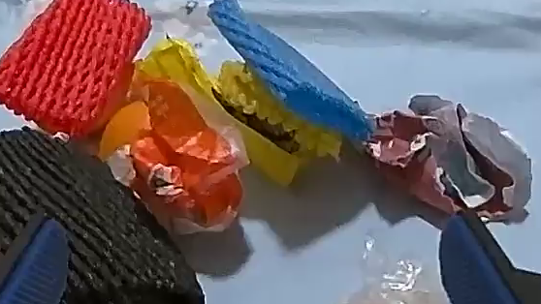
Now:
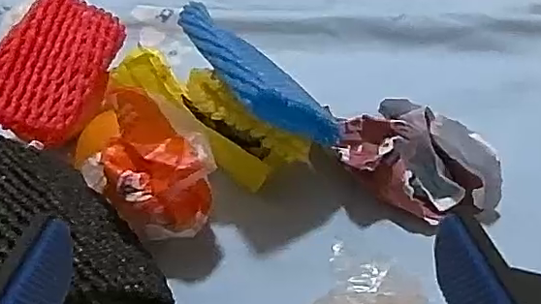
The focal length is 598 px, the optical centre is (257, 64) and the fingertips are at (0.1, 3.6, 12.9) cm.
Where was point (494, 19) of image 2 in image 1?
[520, 17]
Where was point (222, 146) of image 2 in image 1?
[253, 140]
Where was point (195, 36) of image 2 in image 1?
[226, 28]
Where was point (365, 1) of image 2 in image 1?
out of view
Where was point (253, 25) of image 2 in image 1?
[280, 18]
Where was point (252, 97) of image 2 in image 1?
[286, 91]
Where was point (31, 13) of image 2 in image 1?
[56, 2]
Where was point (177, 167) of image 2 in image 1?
[210, 161]
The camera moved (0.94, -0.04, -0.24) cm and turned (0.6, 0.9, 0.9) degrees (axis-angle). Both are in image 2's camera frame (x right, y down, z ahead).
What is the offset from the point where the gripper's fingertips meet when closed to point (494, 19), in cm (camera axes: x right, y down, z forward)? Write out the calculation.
In image 1: (520, 17)
Lens distortion: too large to triangulate
Depth by eye ≈ 33.8 cm
Right of the camera ≈ 14.3 cm
Down from the camera ≈ -2.7 cm
Offset = (right, down, depth) − fingertips = (14.3, -2.7, 33.8) − (0.1, 3.6, 12.9) = (14.2, -6.3, 20.9) cm
Between the fingers? no
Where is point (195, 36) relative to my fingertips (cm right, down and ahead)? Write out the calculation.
In image 1: (226, 28)
Lens distortion: small
Corrected for the turn = (226, 28) rotated by (-0.6, -0.9, -0.9) degrees = (216, 35)
Shift in x = 216 − 195 = 21 px
Pixels from centre = 216 − 257 = -41 px
Depth = (focal length × move right − pixels from centre × move ahead) ÷ shift = (598 × 0.94 − (-41) × (-0.24)) ÷ 21 = (562.12 − 9.84) ÷ 21 = 552.28 ÷ 21 = 26.3 cm
Right of the camera = (x − centre x) × depth ÷ focal length = (195 − 257) × 26.3 ÷ 598 = -2.7 cm
Down from the camera = (y − centre y) × depth ÷ focal length = (36 − 64) × 26.3 ÷ 598 = -1.2 cm
Offset = (right, down, depth) − fingertips = (-2.7, -1.2, 26.3) − (0.1, 3.6, 12.9) = (-2.8, -4.8, 13.4) cm
Between the fingers? no
